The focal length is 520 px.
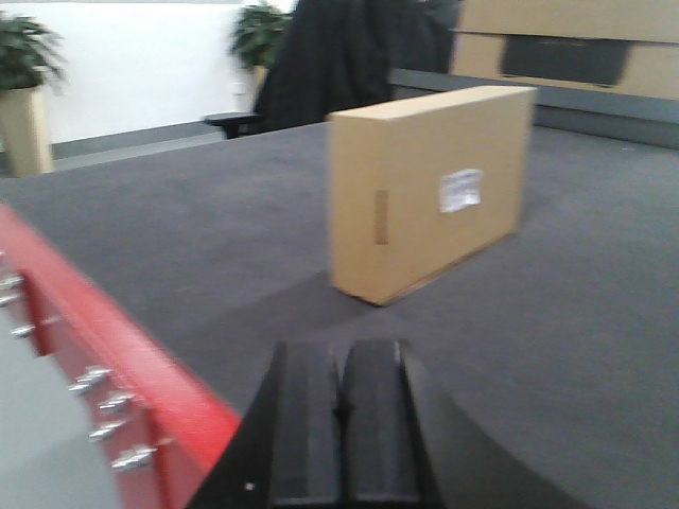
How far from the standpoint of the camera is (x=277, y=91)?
1.704 m

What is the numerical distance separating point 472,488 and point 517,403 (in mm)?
304

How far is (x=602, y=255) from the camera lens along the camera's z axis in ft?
1.797

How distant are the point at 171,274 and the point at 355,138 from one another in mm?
231

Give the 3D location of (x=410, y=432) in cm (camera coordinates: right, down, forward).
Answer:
(1.2, 3.3, 8.9)

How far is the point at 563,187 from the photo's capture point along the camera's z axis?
2.468 ft

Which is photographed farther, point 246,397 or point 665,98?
point 665,98

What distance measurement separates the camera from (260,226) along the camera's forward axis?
0.618m

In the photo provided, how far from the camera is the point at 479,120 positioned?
0.482 m

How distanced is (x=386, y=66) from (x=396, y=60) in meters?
0.029

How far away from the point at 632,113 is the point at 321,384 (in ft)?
3.518

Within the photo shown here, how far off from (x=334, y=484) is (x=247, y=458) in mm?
14

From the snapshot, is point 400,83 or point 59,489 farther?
point 400,83

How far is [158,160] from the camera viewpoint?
2.843ft

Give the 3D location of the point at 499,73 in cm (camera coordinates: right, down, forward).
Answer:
(36.4, -37.4, 119.9)

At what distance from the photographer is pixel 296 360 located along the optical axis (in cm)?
10.6

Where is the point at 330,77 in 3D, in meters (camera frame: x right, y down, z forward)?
(-0.025, -0.481, 1.578)

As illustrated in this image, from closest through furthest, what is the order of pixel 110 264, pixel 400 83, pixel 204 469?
pixel 204 469
pixel 110 264
pixel 400 83

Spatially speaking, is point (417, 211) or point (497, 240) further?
point (497, 240)

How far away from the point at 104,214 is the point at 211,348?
33.5 cm

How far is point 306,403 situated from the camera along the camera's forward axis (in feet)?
0.299

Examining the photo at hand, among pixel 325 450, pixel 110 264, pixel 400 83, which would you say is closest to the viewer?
pixel 325 450

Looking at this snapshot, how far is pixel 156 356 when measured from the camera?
1.294 ft
